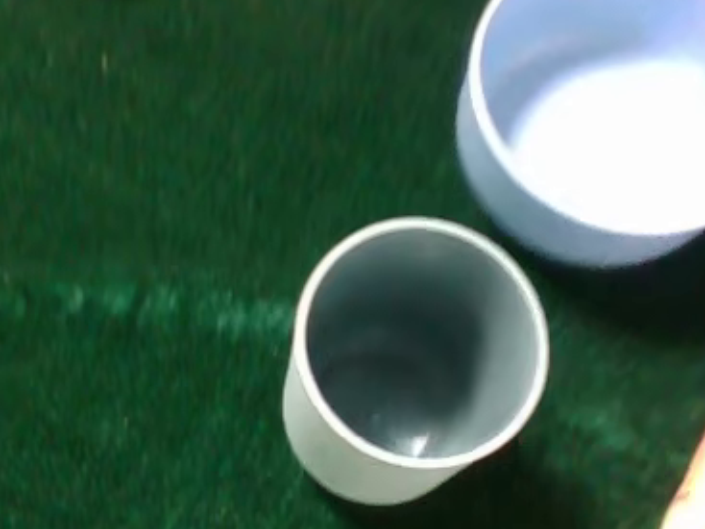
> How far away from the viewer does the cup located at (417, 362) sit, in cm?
I'd say 42.1 centimetres.
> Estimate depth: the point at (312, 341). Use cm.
Looks like 37.6 centimetres.
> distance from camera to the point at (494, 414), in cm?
It's about 36.3 centimetres away.
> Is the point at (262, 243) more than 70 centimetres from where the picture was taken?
No.
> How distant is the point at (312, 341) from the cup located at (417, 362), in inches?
Just about 2.3 inches.
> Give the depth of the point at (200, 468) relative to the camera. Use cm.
41.0 centimetres from the camera.
